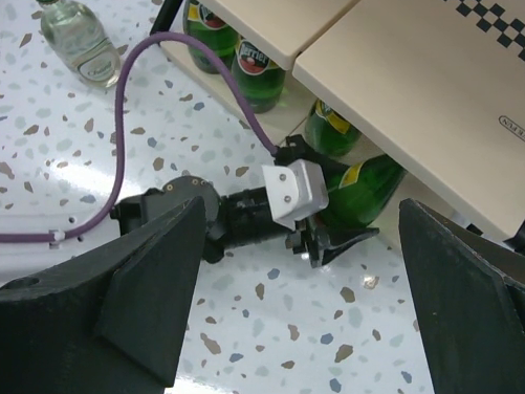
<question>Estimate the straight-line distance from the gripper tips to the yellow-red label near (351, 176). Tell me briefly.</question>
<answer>About 0.29 meters straight-line.</answer>
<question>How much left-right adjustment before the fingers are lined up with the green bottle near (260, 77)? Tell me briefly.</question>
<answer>Probably 0.05 meters to the left.</answer>
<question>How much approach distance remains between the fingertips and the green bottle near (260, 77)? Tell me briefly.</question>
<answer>Close to 0.29 meters.</answer>
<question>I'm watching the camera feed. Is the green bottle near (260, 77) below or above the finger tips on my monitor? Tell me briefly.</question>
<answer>In the 2D image, the green bottle near (260, 77) is above the finger tips.</answer>
